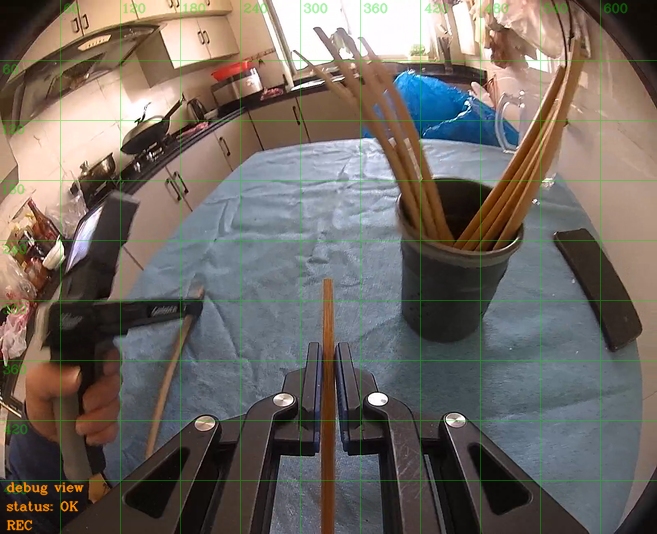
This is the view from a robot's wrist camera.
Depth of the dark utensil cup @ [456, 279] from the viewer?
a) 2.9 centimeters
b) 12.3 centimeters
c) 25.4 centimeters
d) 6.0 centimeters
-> b
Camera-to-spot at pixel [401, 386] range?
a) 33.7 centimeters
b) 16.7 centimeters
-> b
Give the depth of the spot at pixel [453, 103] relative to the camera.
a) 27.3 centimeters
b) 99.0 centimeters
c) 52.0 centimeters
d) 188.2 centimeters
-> c
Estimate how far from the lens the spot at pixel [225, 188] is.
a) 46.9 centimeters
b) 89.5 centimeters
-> a
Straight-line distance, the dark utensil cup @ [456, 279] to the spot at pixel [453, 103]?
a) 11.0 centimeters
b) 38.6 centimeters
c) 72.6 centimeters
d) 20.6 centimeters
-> c
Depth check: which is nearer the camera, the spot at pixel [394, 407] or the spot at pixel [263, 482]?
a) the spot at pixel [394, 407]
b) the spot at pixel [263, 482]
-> b
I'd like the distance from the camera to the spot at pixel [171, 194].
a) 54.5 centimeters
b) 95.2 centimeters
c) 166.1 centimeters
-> b
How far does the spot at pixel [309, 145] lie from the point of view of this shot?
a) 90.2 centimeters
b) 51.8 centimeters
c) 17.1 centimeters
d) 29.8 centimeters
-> b
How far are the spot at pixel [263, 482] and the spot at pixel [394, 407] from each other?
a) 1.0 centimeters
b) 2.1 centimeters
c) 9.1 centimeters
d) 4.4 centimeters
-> d
